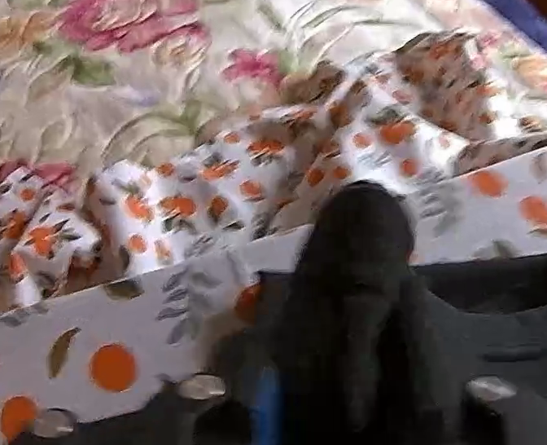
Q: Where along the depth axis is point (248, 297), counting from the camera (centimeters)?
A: 20.6
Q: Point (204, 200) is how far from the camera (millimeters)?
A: 553
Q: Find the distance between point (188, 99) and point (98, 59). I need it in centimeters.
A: 19.4
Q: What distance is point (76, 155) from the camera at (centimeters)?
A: 61.3
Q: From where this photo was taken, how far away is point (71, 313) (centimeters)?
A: 19.9
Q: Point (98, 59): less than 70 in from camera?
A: yes
